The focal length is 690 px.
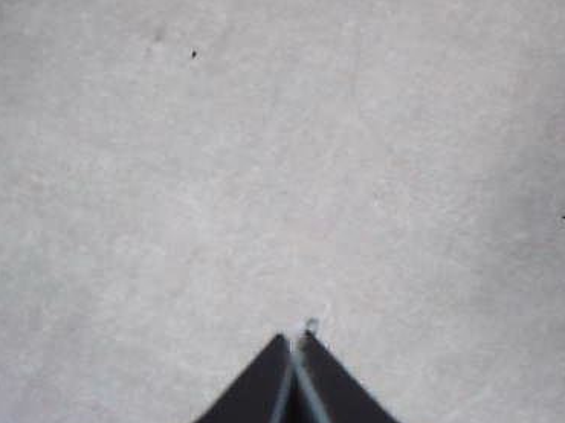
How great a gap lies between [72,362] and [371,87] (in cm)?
24.1

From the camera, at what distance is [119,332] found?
0.39 m

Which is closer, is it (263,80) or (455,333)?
(455,333)

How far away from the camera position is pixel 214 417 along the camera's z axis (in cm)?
9.5

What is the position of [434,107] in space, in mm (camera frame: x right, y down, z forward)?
(95, -65, 429)

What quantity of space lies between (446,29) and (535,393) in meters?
0.23

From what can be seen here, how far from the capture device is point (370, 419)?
95 mm

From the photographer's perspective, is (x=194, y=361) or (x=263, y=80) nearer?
(x=194, y=361)

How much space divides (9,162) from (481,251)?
28.4 cm

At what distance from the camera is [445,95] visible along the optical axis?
43.0 cm

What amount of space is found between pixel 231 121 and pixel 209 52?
46mm

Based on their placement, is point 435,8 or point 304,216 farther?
point 435,8

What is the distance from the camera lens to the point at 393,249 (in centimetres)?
40.9

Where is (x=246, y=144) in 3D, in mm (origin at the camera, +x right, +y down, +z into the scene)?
(-22, -41, 419)

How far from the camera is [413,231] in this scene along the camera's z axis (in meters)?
0.41

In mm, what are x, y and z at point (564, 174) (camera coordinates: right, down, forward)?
(174, -23, 423)

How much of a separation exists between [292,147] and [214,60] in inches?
2.89

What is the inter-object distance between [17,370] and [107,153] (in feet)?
0.43

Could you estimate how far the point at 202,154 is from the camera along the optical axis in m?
0.42

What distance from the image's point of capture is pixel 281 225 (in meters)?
0.41

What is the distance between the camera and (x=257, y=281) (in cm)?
40.2

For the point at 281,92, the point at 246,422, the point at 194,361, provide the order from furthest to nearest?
the point at 281,92 → the point at 194,361 → the point at 246,422

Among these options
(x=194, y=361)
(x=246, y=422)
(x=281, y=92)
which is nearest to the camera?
(x=246, y=422)
